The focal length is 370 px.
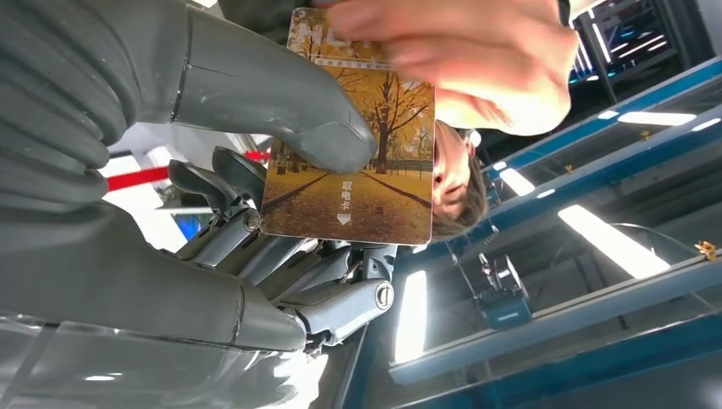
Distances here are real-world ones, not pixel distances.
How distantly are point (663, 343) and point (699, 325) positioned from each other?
0.527ft

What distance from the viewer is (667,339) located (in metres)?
1.651

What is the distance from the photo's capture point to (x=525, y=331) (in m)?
2.091

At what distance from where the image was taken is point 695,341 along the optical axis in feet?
5.301

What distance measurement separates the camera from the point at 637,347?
1700mm

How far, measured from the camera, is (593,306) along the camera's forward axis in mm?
1926

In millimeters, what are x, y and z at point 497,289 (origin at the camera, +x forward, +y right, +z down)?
(2028, 764, 443)

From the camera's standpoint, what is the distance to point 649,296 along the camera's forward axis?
1816 mm

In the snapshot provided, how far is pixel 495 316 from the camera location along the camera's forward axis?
2.040 meters

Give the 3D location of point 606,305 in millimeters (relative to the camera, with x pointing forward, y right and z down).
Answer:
(1901, 1292, 503)

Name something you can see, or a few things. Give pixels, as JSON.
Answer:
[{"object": "card", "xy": [371, 201]}]

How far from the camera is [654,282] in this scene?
70.81 inches
